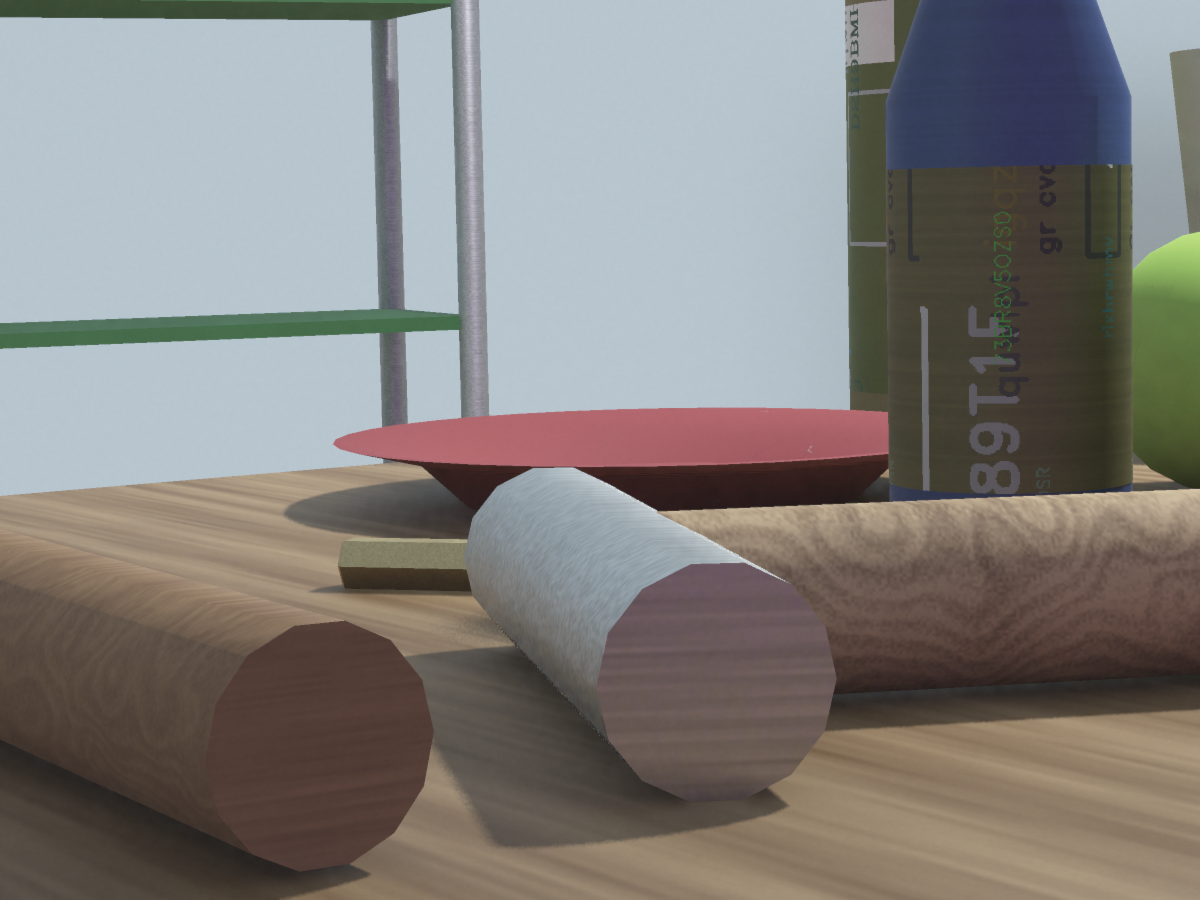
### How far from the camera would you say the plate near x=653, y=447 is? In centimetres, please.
Around 63.6 cm

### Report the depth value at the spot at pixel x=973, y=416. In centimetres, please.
Around 45.5 cm

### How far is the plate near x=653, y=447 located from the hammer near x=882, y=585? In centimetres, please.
Around 29.6 cm

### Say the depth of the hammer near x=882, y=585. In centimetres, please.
Around 34.1 cm

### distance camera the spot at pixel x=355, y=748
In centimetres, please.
Around 26.6 cm

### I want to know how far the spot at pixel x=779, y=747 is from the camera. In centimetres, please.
Around 29.6 cm

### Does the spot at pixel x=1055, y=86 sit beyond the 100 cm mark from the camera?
No

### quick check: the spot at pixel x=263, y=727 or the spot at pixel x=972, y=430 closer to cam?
The spot at pixel x=263, y=727

